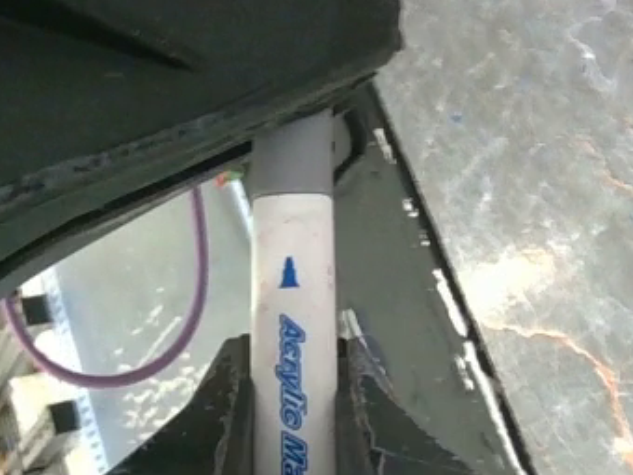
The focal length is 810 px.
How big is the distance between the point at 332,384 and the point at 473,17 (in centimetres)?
22.9

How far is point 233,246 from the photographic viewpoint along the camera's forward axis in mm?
473

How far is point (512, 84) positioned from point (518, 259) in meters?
0.07

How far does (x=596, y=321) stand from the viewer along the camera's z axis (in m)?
0.28

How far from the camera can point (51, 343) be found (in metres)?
0.78

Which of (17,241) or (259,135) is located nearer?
(17,241)

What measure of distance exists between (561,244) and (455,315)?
63mm

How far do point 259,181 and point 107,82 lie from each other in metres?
0.03

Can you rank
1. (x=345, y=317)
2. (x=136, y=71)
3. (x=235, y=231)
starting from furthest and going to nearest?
(x=235, y=231)
(x=345, y=317)
(x=136, y=71)

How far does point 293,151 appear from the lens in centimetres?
12.9

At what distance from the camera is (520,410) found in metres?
0.31

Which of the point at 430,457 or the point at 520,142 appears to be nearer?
the point at 430,457

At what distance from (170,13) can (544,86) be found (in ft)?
0.65

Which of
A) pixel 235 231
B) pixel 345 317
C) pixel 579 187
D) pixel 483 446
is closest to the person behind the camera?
pixel 579 187

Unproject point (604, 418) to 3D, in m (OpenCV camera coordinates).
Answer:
(0.102, 0.064, 0.282)

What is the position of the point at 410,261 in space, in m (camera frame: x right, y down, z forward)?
(0.041, 0.011, 0.353)

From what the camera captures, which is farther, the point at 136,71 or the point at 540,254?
the point at 540,254

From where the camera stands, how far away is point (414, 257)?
0.35 metres

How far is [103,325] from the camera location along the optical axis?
662mm

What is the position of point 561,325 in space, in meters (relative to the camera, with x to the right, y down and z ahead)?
(0.089, 0.032, 0.293)

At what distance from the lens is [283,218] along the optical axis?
0.12m

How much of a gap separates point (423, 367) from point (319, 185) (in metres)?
0.24

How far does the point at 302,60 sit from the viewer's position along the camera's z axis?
5.01 inches
